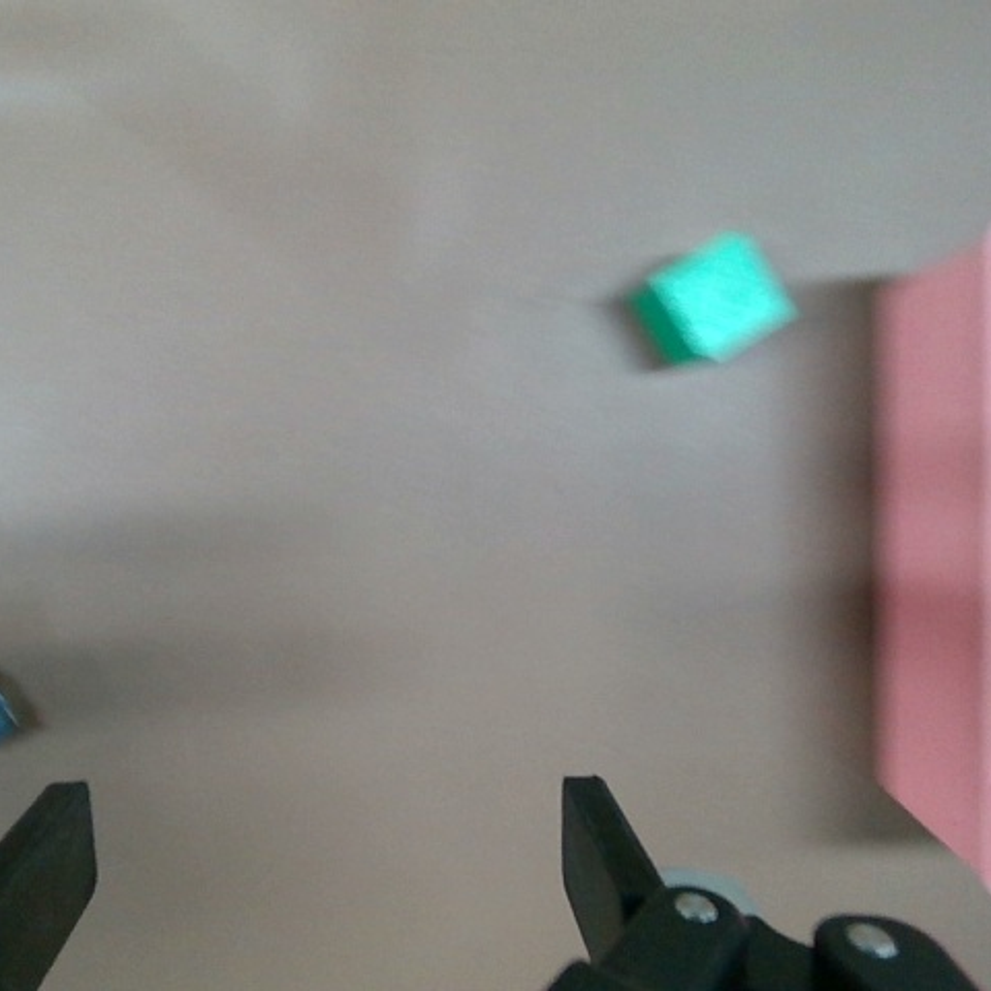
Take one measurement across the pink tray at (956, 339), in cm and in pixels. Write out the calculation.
Physical span ~ 29.2 cm
Edge pixels: (956, 257), (956, 851)
Span in pixels = 851 - 257 = 594 px
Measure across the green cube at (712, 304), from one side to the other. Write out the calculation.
Physical span ~ 5.5 cm
Edge pixels: (684, 257), (739, 349)
Span in pixels = sqrt((739 - 684)**2 + (349 - 257)**2) = 107 px
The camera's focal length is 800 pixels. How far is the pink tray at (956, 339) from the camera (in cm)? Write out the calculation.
Depth = focal length * physical span / span in pixels = 800 * 29.2 / 594 = 39.3 cm
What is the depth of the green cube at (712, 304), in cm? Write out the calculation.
Depth = focal length * physical span / span in pixels = 800 * 5.5 / 107 = 41.1 cm
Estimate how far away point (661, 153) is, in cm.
43.2
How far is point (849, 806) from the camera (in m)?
0.46
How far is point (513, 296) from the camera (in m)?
0.44
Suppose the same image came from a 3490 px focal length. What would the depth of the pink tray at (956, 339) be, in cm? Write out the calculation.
Depth = focal length * physical span / span in pixels = 3490 * 29.2 / 594 = 171.6 cm
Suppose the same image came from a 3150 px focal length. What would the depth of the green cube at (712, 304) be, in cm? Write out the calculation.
Depth = focal length * physical span / span in pixels = 3150 * 5.5 / 107 = 161.9 cm
